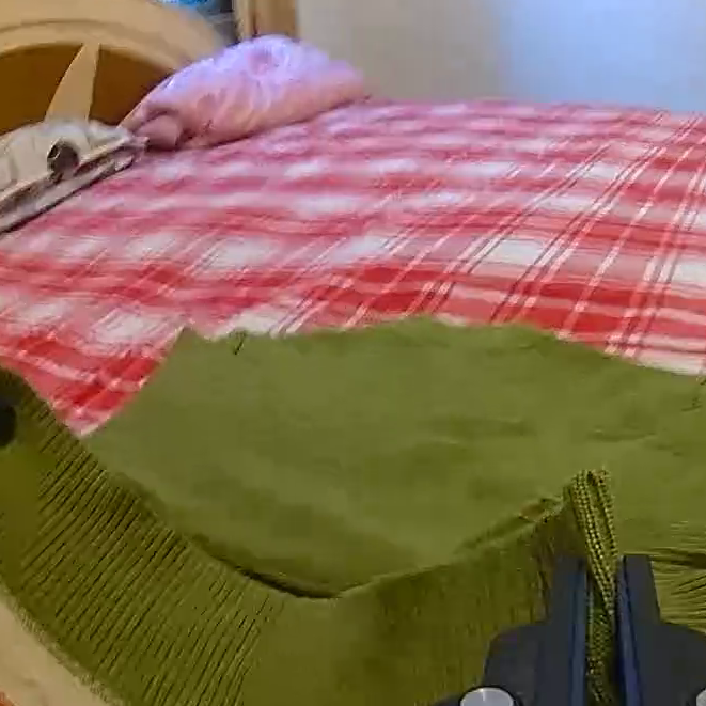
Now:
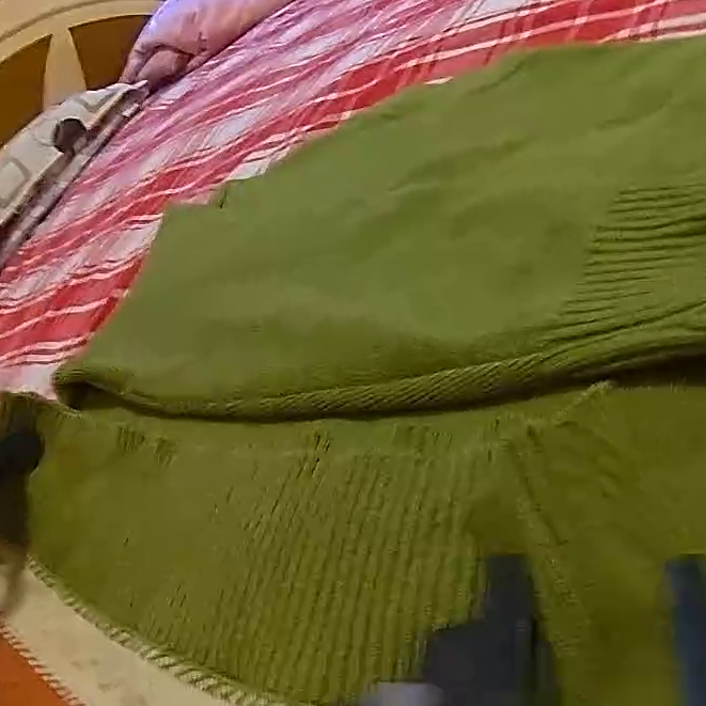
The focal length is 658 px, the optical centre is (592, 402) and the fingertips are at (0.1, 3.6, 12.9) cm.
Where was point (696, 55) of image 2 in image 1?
[676, 393]
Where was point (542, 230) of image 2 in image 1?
[542, 518]
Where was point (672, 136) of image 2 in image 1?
[650, 467]
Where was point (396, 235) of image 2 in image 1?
[414, 480]
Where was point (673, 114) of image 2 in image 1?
[653, 448]
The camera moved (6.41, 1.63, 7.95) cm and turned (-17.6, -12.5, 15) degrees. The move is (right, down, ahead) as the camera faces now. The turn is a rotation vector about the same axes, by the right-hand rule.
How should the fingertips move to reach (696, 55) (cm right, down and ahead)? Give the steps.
Match in image 1: (676, 393)
Lens distortion: too large to triangulate
Estimated depth ≈ 25.9 cm
Right of the camera ≈ 4.6 cm
Down from the camera ≈ -15.4 cm
Offset = (right, down, depth) − fingertips = (4.6, -15.4, 25.9) − (0.1, 3.6, 12.9) = (4.5, -19.0, 13.0) cm
Between the fingers? no
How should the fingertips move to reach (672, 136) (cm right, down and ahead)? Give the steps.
Match in image 1: (650, 467)
Lens distortion: noticeable, but triangulation still works here
Corrected for the turn = (650, 467) rotated by (17.6, 12.5, -15) degrees = (791, 224)
Shift in x = 791 − 672 = 119 px
Pixels from centre = 791 − 592 = 199 px
Depth = (focal length × move right − pixels from centre × move ahead) / shift = (658 × 6.41 − 199 × 7.95) / 119 = (4217.78 − 1582.05) / 119 = 2635.73 / 119 = 22.1 cm
Right of the camera ≈ 2.9 cm
Down from the camera ≈ -9.6 cm
Offset = (right, down, depth) − fingertips = (2.9, -9.6, 22.1) − (0.1, 3.6, 12.9) = (2.8, -13.2, 9.2) cm
Between the fingers? no
